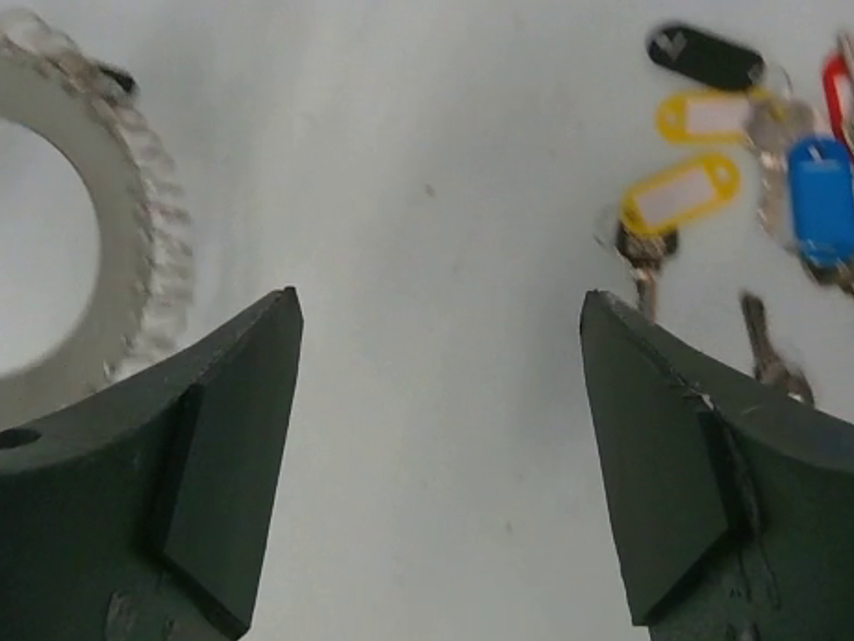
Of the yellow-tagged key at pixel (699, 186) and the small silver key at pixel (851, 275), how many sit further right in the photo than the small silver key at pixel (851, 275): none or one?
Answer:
none
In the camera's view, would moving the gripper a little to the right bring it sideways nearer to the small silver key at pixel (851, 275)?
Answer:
yes
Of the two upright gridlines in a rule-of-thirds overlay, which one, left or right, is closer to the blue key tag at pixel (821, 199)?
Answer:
right
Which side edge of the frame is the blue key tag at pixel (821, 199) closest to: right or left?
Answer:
right
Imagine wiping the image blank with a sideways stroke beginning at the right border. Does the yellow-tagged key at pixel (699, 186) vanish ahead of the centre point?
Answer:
yes
